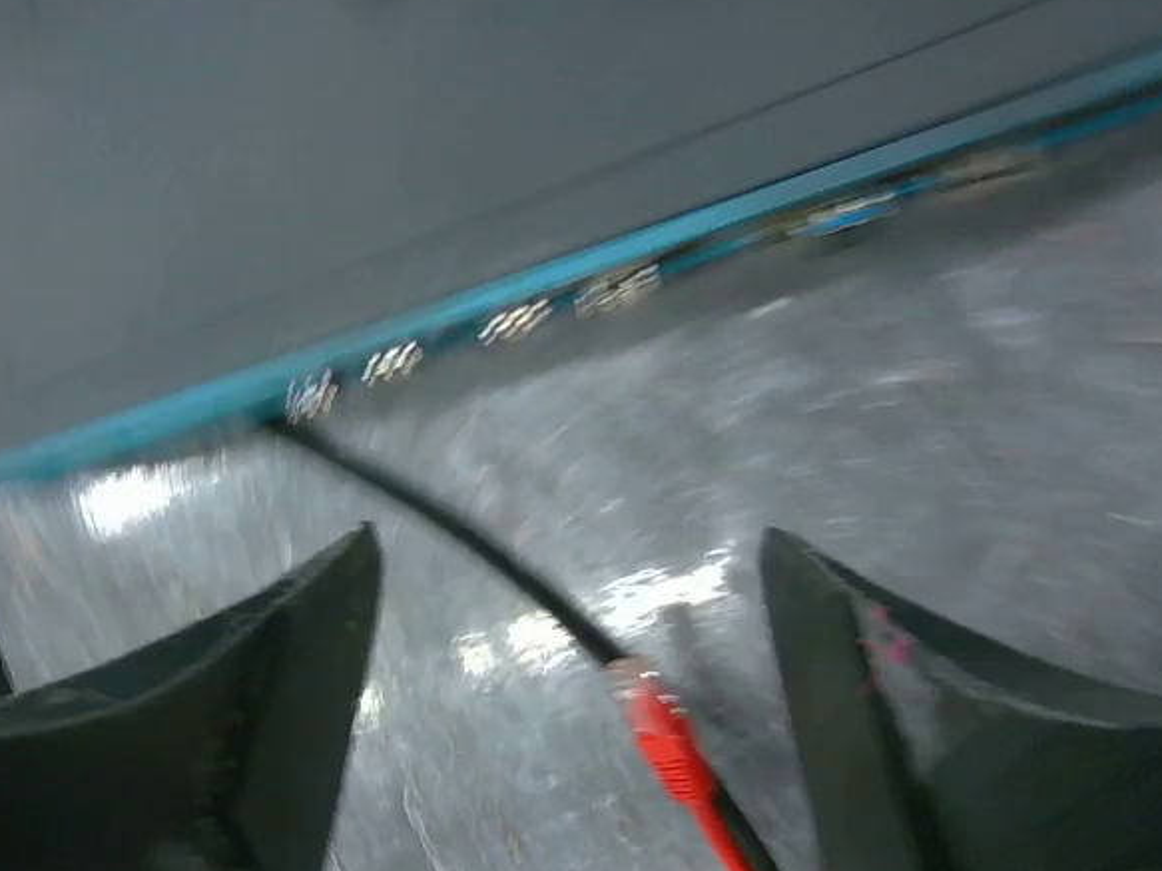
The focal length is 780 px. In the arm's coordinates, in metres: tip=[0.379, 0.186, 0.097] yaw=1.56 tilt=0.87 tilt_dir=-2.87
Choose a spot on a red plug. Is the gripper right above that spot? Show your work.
Red plug: pixel (666, 752)
Spot straight below the gripper: (662, 510)
Offset right in the image: about 0.005 m
Offset up in the image: about -0.066 m
Image right, in the arm's axes = (cos(yaw), sin(yaw)) = (cos(1.56), sin(1.56)) = (0.011, 1.000)
Image up, in the arm's axes = (-sin(yaw), cos(yaw)) = (-1.000, 0.011)
Move = offset right * image right + offset up * image up = 0.005 * (0.011, 1.000) + (-0.066) * (-1.000, 0.011) = (0.066, 0.004) m
Goal = tip + move = (0.379, 0.186) + (0.066, 0.004) = (0.445, 0.190) m
Length of the move = sqrt(0.066^2 + 0.004^2) = 0.066 m
Lined up (within 0.02 m)? 0.066 >= 0.02, so no
